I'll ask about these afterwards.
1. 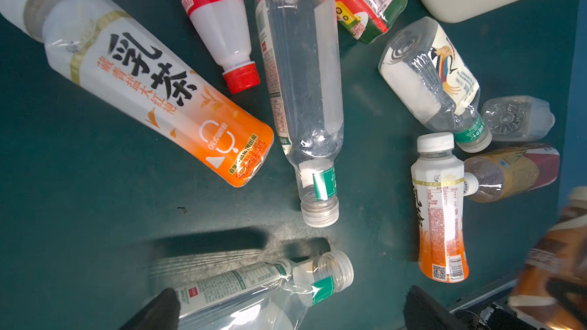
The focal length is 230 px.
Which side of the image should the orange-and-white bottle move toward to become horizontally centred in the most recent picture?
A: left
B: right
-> B
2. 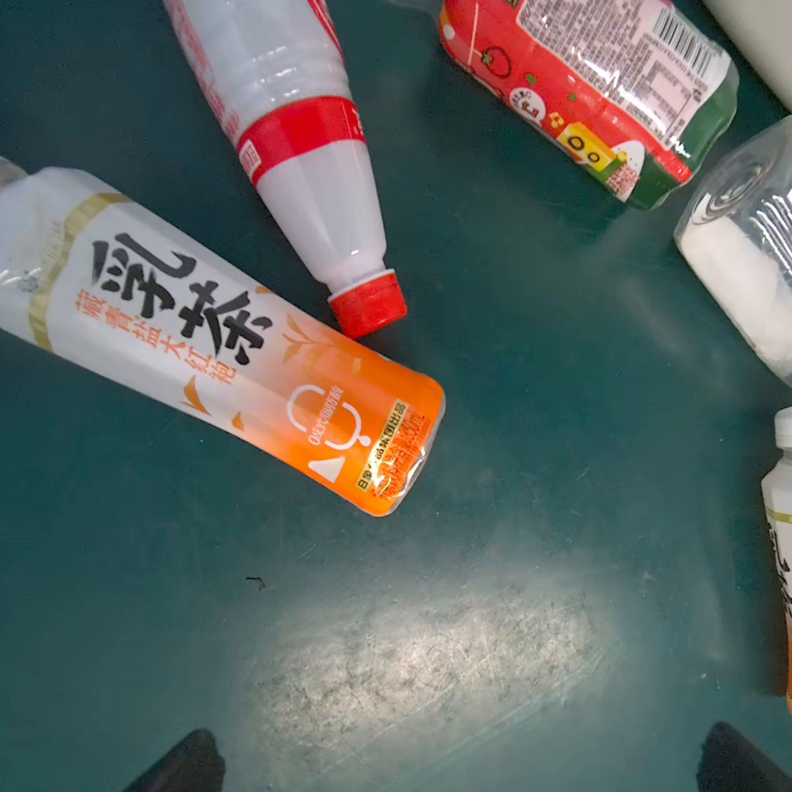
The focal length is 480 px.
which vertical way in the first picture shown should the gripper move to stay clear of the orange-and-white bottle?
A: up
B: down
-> B
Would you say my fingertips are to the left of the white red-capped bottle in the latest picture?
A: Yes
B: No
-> B
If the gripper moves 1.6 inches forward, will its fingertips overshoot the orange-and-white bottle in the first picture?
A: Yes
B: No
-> B
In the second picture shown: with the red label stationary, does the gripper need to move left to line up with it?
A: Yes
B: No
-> A
